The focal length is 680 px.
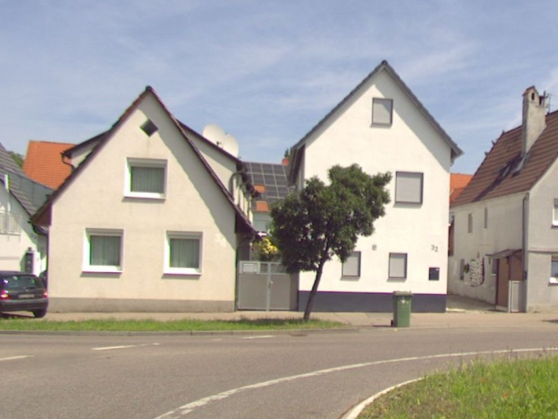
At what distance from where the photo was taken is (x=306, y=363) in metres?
12.2

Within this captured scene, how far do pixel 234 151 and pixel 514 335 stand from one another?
56.3 feet

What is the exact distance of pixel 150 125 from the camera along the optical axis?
24.9 meters

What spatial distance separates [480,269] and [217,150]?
11.7m

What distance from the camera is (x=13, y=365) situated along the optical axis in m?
12.4

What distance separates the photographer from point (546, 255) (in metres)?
25.2

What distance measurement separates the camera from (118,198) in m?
24.5

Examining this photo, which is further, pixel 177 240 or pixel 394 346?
pixel 177 240

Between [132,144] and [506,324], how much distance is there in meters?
14.1

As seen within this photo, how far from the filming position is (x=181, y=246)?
2485 cm

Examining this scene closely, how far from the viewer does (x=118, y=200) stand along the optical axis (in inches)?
966

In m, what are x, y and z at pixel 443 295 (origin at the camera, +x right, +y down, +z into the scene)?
(6.14, 3.10, 24.73)

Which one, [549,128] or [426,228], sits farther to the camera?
[549,128]

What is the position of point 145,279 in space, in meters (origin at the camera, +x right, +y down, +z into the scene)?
(-4.50, 2.37, 24.37)

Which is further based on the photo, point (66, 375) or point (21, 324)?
point (21, 324)

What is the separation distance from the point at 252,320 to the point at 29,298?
6.99m

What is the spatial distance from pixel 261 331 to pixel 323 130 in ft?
30.9

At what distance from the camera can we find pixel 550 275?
25241 millimetres

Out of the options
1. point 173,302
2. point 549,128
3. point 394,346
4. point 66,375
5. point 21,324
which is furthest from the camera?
point 549,128

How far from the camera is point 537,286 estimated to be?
2509cm

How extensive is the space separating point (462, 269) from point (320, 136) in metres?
11.1

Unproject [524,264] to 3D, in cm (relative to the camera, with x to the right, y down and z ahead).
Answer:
(964, 206, 2549)

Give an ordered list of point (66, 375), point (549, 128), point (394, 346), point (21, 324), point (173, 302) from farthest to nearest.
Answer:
1. point (549, 128)
2. point (173, 302)
3. point (21, 324)
4. point (394, 346)
5. point (66, 375)
